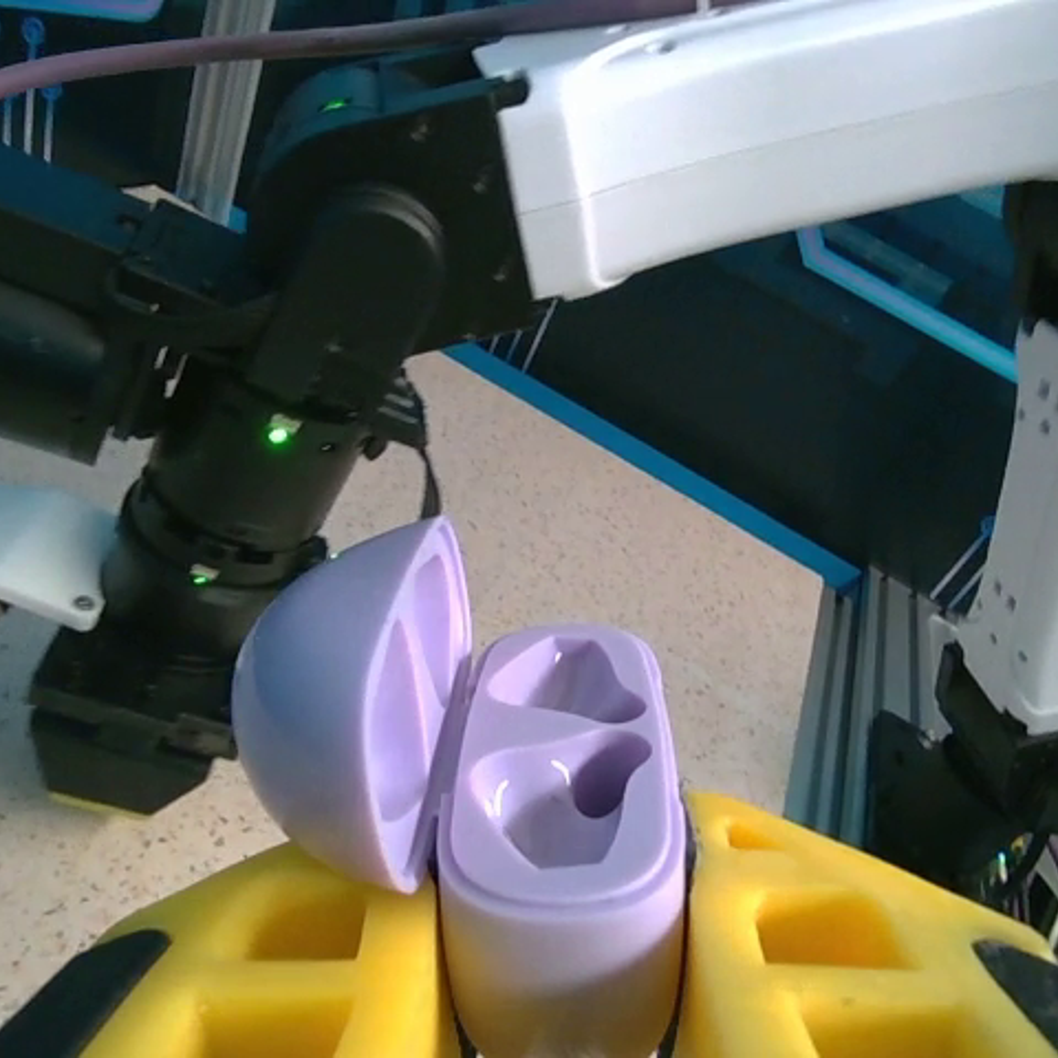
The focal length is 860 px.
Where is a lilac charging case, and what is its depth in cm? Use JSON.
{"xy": [523, 765], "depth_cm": 7.6}
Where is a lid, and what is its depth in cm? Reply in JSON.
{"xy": [351, 662], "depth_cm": 6.5}
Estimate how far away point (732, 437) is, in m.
0.775
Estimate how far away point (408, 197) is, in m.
0.195
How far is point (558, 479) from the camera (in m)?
0.671
